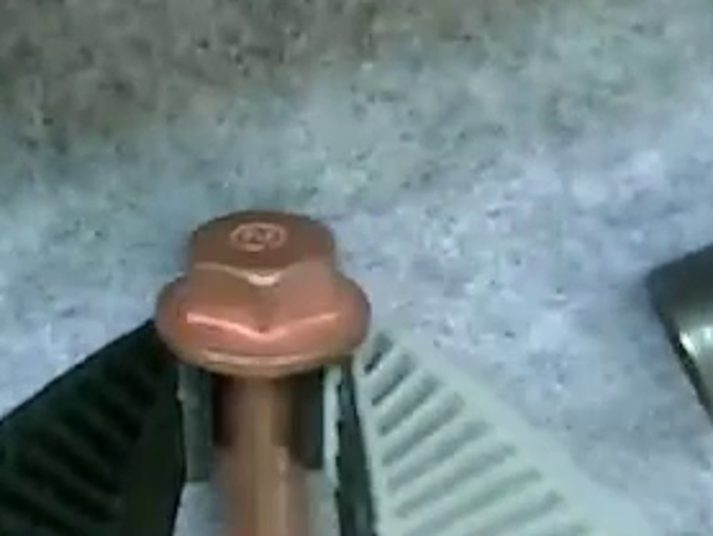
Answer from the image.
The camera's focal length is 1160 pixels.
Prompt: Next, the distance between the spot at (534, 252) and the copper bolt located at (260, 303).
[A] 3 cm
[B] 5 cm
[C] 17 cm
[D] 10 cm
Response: A

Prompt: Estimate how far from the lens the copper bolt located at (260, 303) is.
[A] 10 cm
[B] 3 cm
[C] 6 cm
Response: A

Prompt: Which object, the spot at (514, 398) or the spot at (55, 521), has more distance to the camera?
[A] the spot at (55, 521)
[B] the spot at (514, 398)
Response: B

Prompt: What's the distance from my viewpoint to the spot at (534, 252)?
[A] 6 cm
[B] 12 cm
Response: B

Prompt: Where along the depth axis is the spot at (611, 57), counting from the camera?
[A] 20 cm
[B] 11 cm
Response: B

